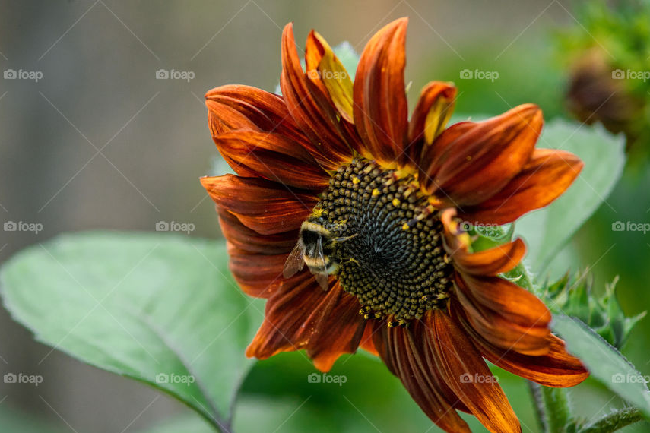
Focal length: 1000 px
depth of the orange petal located at column 383, row 93: 0.21 meters
the sunflower center disc camera range: 0.23 meters
the bristly bud located at column 591, row 307 camera distance: 0.24 meters
camera depth of the sunflower located at column 387, row 228: 0.23 meters
the surface at column 278, row 181 camera range: 0.24 meters
the surface at column 239, row 142 depth (from camera): 0.22 meters
estimated 3D distance, the bristly bud located at column 591, row 307 to the sunflower center disc located at column 385, row 242: 0.05 meters
